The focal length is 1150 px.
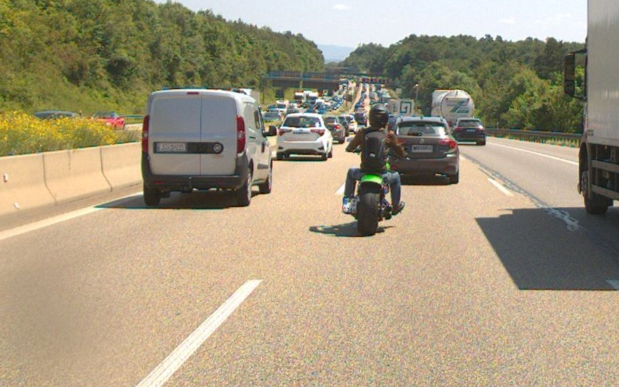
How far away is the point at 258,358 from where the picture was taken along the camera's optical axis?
7530mm

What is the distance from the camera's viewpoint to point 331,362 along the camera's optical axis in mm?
7389

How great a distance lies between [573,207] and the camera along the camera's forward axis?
20180 millimetres

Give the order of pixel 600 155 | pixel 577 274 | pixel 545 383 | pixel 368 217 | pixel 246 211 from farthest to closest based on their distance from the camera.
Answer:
pixel 246 211 > pixel 600 155 > pixel 368 217 > pixel 577 274 > pixel 545 383

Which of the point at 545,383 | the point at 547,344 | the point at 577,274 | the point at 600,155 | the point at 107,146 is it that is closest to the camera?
the point at 545,383

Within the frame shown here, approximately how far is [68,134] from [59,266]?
1202cm

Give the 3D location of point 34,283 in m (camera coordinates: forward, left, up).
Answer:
(11.03, 2.49, -0.78)

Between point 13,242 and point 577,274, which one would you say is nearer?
point 577,274

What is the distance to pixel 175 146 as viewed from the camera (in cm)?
1876

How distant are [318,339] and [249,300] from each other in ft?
6.19

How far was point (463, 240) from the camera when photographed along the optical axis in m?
14.7

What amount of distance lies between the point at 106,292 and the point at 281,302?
5.24 feet

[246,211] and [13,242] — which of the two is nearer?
[13,242]

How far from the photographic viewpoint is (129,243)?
1434 centimetres

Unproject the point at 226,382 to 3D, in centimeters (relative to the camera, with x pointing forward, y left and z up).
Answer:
(694, 47, -105)

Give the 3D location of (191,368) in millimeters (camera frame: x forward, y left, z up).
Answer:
(7288, 707, -1014)

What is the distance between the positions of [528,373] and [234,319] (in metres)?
2.68

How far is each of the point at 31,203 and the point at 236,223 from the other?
3.38 metres

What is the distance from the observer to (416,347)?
783cm

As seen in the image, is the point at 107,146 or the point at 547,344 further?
the point at 107,146

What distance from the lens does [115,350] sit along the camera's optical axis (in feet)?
25.8

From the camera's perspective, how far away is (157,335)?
839 centimetres

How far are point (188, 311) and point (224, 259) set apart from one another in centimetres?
342
